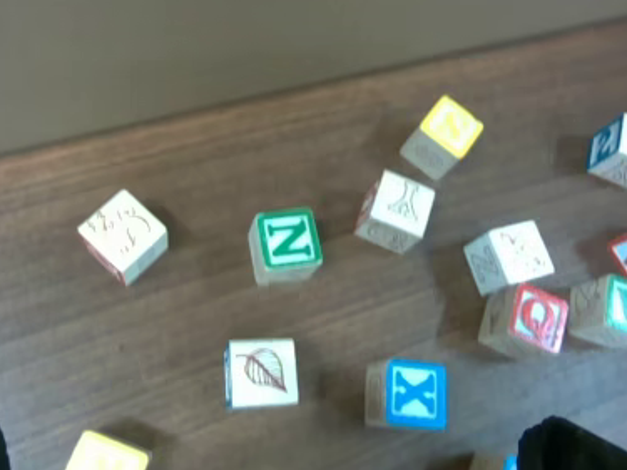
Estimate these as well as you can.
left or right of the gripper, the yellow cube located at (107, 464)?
Left, I think.

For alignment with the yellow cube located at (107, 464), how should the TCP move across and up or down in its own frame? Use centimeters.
It's 7 cm to the left and 11 cm down.

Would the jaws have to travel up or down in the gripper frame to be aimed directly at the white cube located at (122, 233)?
For pointing at the white cube located at (122, 233), the required vertical shift in the end effector's frame is down.

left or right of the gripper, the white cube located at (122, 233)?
Left, I think.

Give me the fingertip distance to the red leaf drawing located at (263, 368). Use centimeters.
I estimate 15 cm.

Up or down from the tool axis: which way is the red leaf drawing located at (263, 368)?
Shift down.

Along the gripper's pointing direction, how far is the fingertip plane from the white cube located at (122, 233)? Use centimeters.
Around 16 cm to go.

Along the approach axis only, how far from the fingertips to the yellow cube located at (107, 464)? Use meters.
Approximately 0.09 m.

